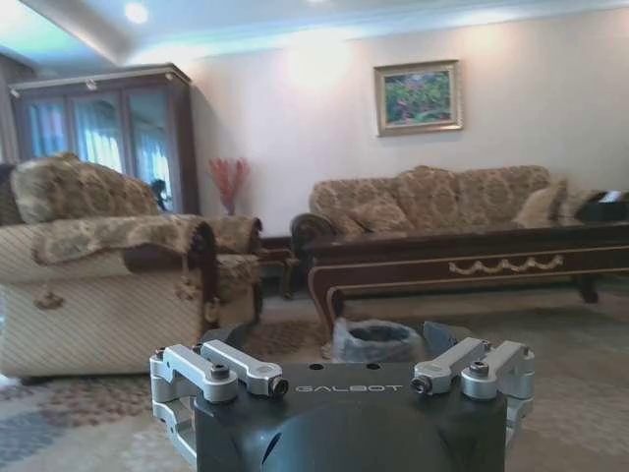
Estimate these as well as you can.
Q1. nearer the camera? pixel (204, 187) or pixel (92, 311)
A1. pixel (92, 311)

Q2. Camera-wise, pixel (490, 50) or pixel (576, 345), which is closer?
A2. pixel (576, 345)

Q3. If you measured straight from pixel (381, 24) to pixel (490, 50) with a ruler, what would you get?
A3. 0.99 m

Q4. Estimate the camera's range to pixel (381, 24).
A4. 3.44 m

Q5. What distance is pixel (450, 121) from the camera at?
A5. 3.44 m

Q6. Depth to pixel (524, 241), please.
A6. 1.53 m

